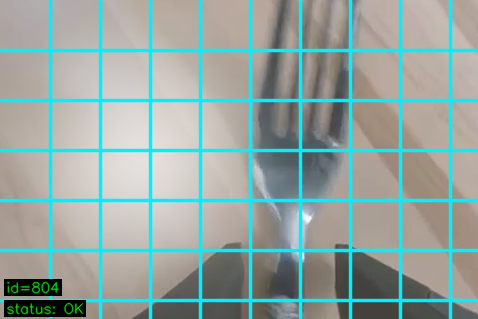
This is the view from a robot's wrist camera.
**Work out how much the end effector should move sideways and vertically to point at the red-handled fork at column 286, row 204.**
2mm left and 14mm up.

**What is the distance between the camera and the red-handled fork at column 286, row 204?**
About 110mm.

